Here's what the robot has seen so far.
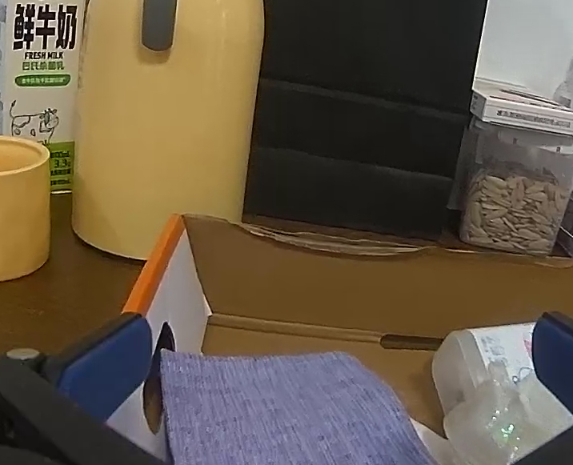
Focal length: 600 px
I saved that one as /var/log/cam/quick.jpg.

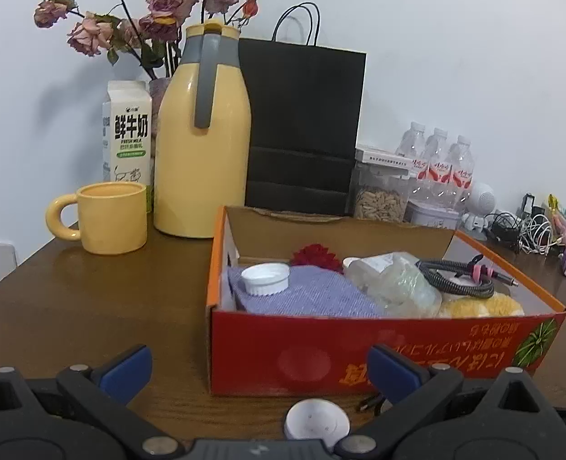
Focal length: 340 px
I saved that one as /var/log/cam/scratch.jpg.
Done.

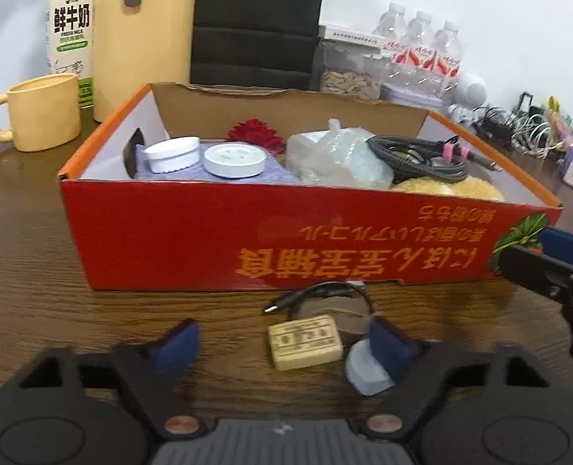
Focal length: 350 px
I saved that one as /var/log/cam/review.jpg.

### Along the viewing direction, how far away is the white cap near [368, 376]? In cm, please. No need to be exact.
14

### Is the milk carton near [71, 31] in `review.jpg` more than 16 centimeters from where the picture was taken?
yes

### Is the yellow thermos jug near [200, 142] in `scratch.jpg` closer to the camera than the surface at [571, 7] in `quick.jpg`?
yes

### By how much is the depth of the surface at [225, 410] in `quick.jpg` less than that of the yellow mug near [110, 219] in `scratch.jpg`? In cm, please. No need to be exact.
13

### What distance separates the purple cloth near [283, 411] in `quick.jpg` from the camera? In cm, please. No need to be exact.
24

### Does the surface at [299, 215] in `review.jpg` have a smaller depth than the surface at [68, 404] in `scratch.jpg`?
no

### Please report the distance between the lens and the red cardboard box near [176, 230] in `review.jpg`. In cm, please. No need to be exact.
16

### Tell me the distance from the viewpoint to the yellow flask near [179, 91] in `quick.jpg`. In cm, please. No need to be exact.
39

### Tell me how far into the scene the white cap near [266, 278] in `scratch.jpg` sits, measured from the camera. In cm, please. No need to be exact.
27

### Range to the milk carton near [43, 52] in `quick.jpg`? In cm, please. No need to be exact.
47

